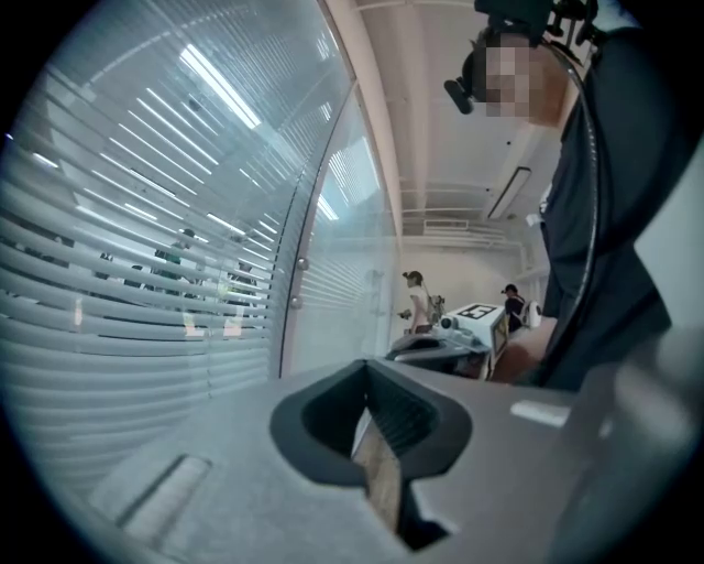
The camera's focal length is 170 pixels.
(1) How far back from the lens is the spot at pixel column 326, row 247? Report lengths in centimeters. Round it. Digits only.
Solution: 60
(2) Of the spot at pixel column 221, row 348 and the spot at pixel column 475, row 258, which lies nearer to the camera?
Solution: spot at pixel column 221, row 348
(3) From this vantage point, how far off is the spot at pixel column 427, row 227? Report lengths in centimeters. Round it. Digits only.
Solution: 338
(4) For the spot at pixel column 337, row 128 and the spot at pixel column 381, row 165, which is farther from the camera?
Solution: spot at pixel column 381, row 165
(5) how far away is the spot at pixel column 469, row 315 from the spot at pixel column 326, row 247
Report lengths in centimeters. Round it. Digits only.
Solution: 50
